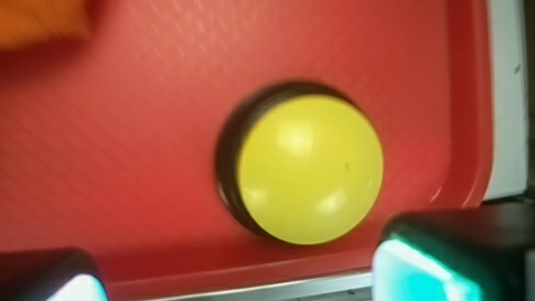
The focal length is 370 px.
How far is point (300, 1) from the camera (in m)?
0.20
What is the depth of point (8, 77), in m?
0.18
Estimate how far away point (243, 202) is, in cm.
17.2
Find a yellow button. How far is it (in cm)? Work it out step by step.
Pixel: (311, 159)
Edge pixels: (244, 202), (376, 136)
Size in pixels = √((376 - 244)² + (202 - 136)²) = 148 px
Actual size ≈ 7.2 cm
Distance = focal length × actual size / size in pixels = 370 × 7.2 / 148 = 18.0 cm
